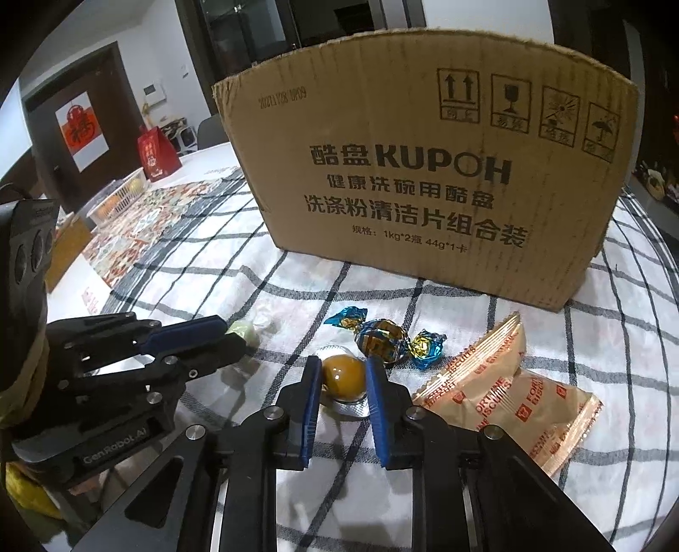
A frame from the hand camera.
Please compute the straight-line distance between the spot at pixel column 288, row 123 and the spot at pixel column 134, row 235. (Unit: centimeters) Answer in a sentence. Between the spot at pixel column 288, row 123 and the spot at pixel column 134, row 235, the distance is 46.1 cm.
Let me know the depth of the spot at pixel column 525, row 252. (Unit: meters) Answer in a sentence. The spot at pixel column 525, row 252 lies at roughly 0.116 m from the camera.
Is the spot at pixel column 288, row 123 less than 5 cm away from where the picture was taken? No.
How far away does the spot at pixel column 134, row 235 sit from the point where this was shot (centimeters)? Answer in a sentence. In camera coordinates, the spot at pixel column 134, row 235 has a depth of 38.2 cm.
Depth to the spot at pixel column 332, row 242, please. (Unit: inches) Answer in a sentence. In this image, the depth of the spot at pixel column 332, row 242 is roughly 7.3 in.
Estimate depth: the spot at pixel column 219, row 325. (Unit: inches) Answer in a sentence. The z-distance from the camera to the spot at pixel column 219, row 325 is 6.0 in.
